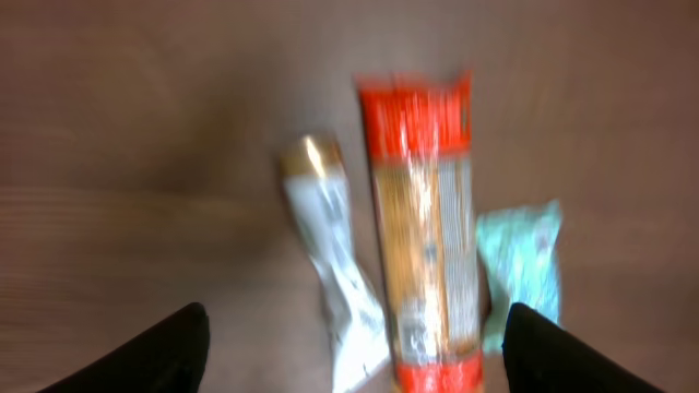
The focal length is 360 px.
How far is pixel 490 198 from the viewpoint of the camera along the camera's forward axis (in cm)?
32.8

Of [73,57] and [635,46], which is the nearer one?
[73,57]

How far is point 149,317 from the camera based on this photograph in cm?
30.2

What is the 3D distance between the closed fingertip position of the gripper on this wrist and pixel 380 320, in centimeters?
22.4

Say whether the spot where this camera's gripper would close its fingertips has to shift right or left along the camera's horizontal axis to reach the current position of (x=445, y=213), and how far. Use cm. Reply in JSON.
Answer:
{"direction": "right", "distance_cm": 7.6}

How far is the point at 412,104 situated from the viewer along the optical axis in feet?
0.877

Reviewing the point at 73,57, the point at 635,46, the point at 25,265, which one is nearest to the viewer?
the point at 73,57

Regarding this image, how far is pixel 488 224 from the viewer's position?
33.0 cm

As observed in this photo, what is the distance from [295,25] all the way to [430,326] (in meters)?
0.271

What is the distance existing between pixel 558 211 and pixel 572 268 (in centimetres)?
6.5

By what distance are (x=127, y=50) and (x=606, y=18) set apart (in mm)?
400

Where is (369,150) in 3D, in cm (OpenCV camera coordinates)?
(1.4, -3.8, 28.6)

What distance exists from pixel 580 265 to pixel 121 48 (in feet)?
1.486

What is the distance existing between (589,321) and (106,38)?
0.512 meters

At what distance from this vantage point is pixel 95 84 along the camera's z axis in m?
0.262

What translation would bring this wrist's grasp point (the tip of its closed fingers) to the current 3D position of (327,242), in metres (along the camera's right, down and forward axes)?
(-0.018, 0.001, 0.182)

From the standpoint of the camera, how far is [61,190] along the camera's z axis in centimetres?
27.3

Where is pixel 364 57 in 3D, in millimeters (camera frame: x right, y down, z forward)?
(10, -114, 287)

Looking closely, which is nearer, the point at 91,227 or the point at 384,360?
the point at 91,227

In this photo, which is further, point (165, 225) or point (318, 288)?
point (318, 288)

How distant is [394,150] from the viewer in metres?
0.273

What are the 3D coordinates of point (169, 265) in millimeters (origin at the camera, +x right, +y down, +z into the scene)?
(-153, 57, 296)

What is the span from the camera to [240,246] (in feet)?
0.991

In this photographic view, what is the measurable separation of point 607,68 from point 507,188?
142mm

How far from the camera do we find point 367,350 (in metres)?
0.313

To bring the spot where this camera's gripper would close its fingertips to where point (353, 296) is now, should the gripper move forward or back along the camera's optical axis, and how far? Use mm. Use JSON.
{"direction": "forward", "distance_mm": 188}

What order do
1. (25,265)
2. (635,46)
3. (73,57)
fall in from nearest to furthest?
(73,57)
(25,265)
(635,46)
